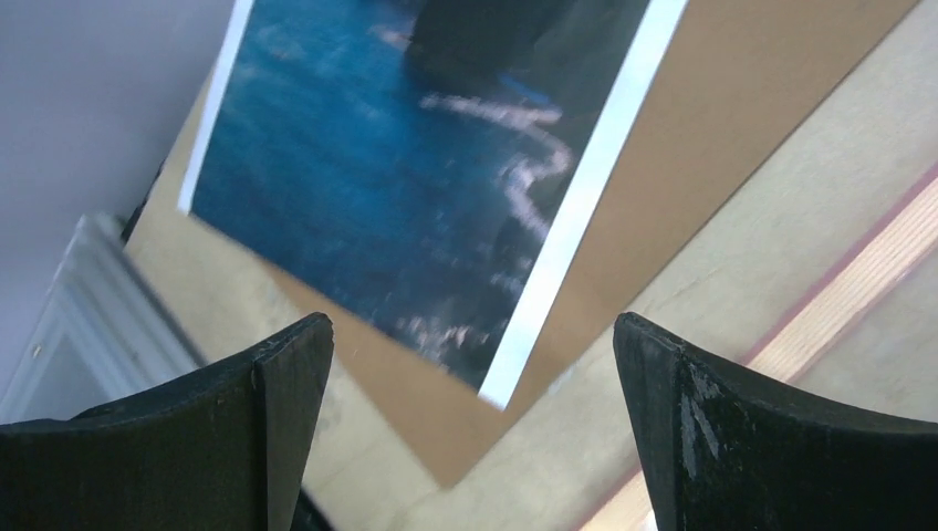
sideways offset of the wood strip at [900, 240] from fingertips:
Right by 0.173 meters
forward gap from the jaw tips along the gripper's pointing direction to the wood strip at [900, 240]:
0.049 meters
